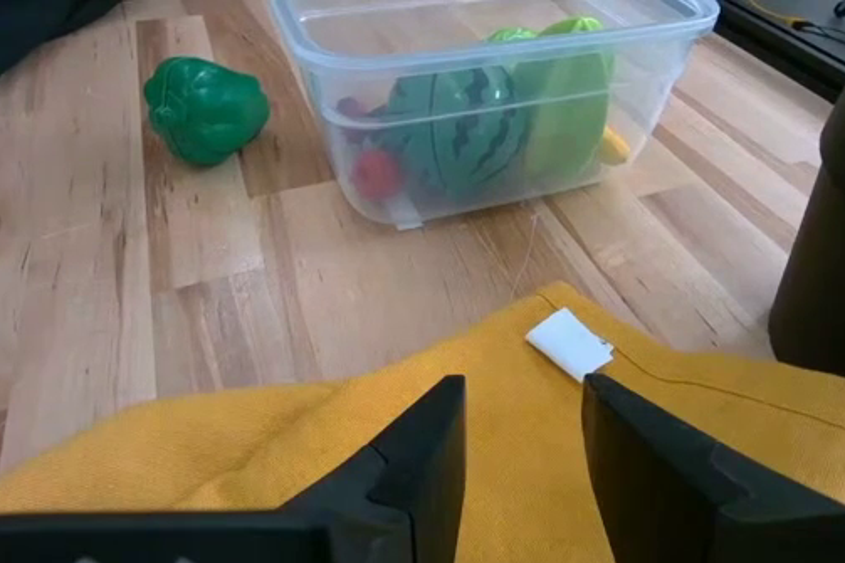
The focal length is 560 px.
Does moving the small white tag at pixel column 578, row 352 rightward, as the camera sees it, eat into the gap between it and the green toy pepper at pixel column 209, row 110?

no

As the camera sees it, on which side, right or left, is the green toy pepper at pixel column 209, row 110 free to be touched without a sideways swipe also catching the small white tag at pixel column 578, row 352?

left

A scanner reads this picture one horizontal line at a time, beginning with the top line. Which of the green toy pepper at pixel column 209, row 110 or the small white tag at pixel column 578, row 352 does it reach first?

the green toy pepper

